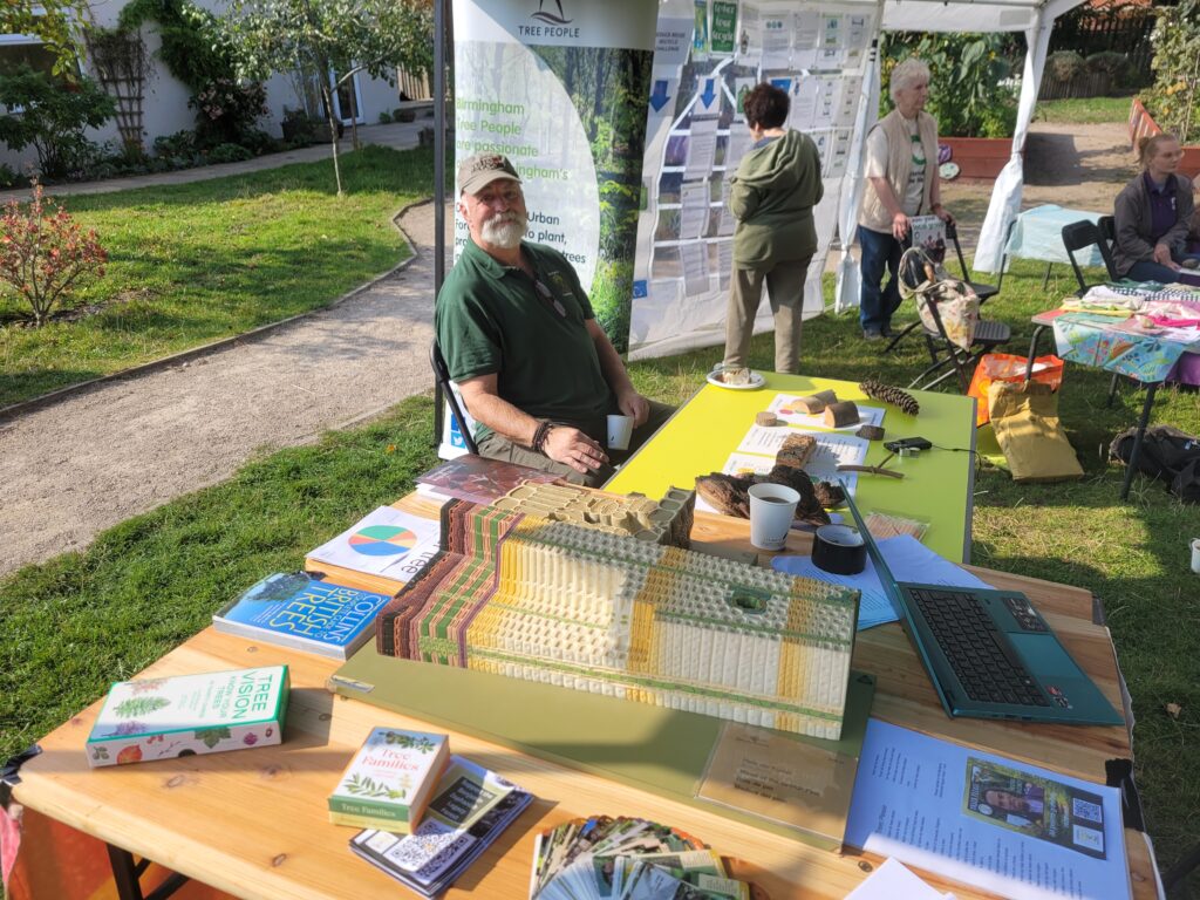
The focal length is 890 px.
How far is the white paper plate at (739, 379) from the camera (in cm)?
357.6
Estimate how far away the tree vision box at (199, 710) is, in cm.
148.1
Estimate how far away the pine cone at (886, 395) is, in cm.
335.5
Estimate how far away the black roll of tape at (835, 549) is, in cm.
206.1
